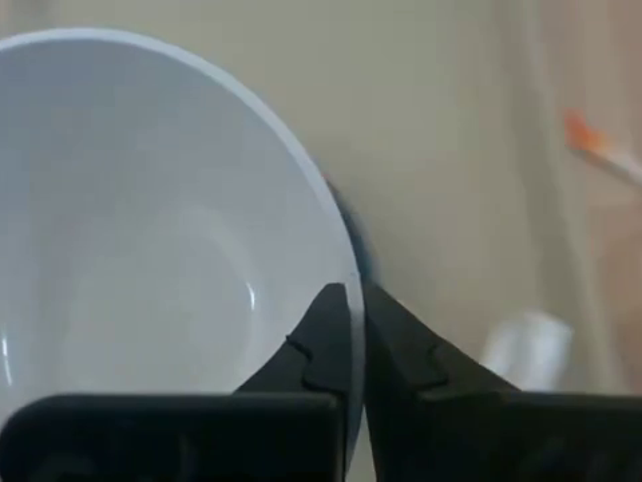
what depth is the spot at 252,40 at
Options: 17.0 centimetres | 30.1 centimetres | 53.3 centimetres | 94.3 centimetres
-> 30.1 centimetres
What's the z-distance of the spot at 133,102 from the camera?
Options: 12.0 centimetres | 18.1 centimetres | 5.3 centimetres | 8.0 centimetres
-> 12.0 centimetres
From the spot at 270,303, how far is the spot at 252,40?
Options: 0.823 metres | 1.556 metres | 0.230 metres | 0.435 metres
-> 0.230 metres
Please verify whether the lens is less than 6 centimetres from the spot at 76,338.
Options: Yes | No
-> No
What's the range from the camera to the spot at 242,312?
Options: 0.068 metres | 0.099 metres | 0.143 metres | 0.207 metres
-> 0.143 metres
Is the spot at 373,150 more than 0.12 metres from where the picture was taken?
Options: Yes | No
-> Yes
